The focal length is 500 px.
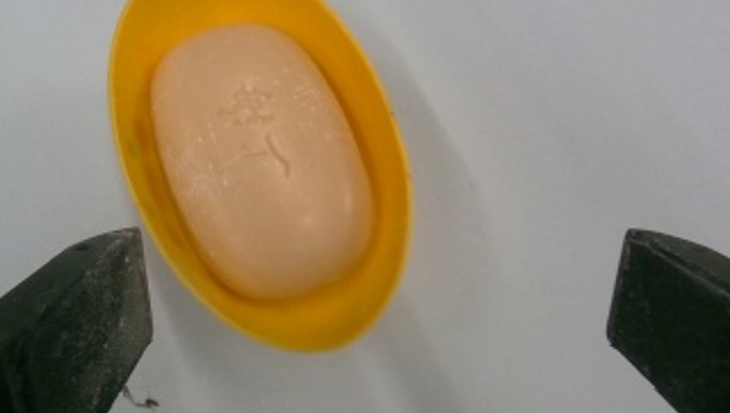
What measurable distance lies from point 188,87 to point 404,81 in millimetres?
93

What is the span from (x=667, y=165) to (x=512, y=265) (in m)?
0.077

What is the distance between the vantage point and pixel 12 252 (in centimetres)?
17.3

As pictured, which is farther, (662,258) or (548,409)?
(548,409)

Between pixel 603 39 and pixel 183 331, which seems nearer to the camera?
pixel 183 331

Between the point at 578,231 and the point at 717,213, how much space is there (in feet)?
0.184

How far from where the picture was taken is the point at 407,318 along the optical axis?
0.177 metres

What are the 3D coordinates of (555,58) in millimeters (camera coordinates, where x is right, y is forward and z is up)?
(80, 214, 62)

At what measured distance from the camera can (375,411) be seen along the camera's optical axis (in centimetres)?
16.6

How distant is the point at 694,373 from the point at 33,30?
0.810 ft

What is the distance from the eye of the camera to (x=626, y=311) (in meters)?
0.087

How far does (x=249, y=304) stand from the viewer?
0.468 feet

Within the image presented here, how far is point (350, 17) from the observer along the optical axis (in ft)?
0.702

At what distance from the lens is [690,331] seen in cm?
7.5

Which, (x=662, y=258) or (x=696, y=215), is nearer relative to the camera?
(x=662, y=258)

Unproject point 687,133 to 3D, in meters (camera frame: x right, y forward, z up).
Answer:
(0.130, 0.207, 0.029)

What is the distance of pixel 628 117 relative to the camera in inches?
8.17

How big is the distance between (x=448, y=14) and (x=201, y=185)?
0.138 m

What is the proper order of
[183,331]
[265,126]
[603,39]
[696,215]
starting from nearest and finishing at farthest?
1. [265,126]
2. [183,331]
3. [696,215]
4. [603,39]

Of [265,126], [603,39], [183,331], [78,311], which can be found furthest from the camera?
[603,39]

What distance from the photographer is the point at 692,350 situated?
0.075 metres

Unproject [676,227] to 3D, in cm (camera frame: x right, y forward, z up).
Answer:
(11.8, 19.4, -0.8)

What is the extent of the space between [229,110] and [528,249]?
0.387ft
